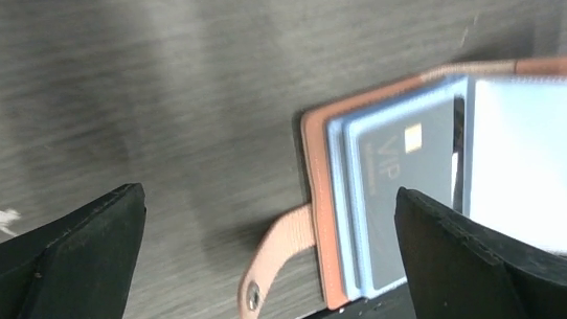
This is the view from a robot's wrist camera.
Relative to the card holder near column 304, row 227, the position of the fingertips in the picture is higher.
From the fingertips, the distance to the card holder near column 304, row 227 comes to 0.054 meters.
